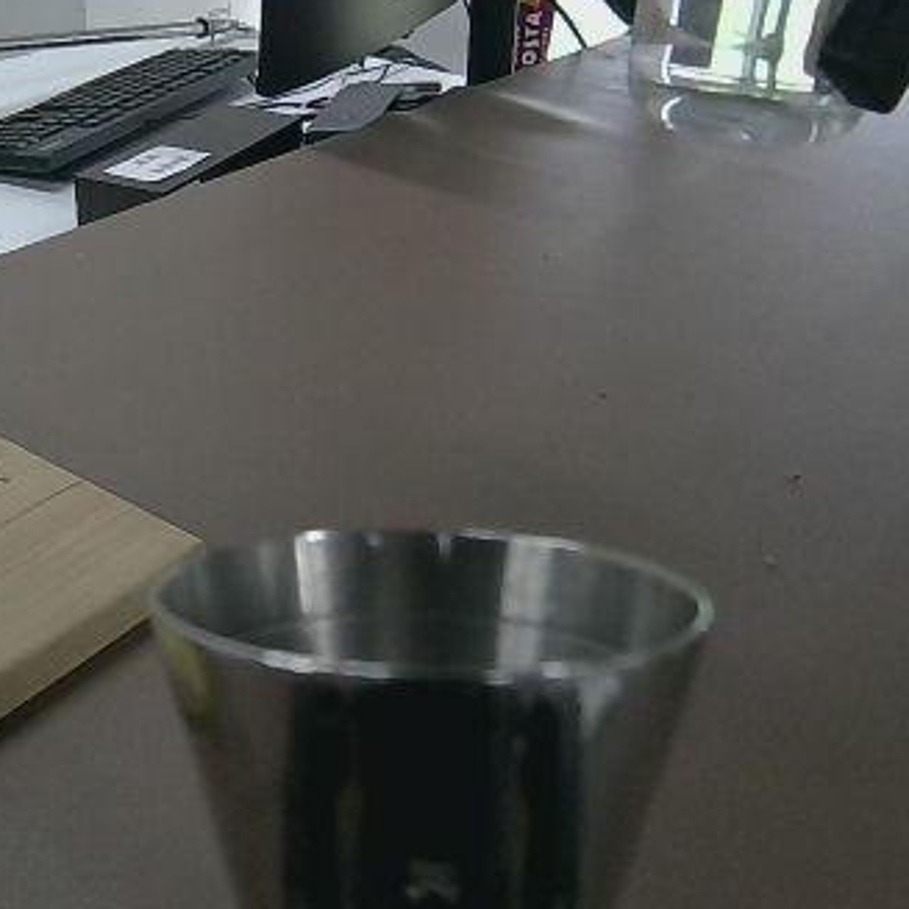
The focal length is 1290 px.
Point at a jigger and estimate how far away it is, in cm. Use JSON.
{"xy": [426, 715], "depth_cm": 13.2}
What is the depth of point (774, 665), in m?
0.433
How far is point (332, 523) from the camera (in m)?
0.506
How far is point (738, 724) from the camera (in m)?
0.408
